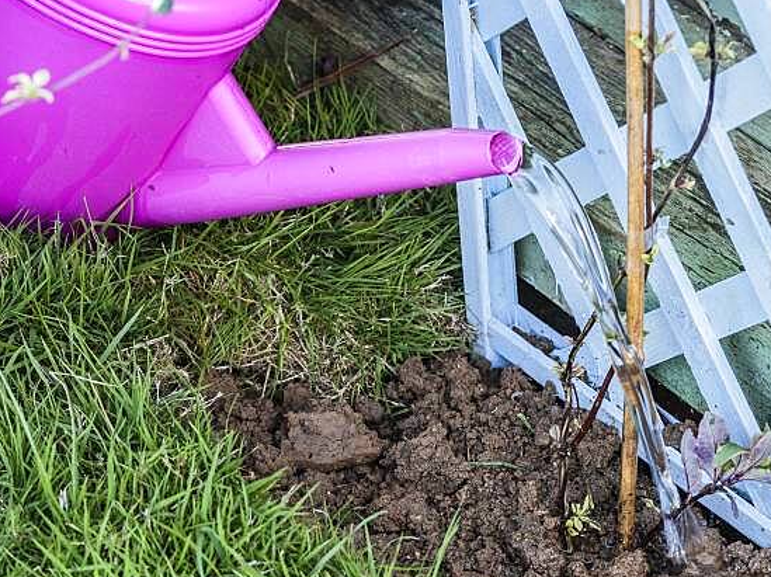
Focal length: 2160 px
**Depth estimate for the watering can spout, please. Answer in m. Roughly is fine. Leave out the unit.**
1.4

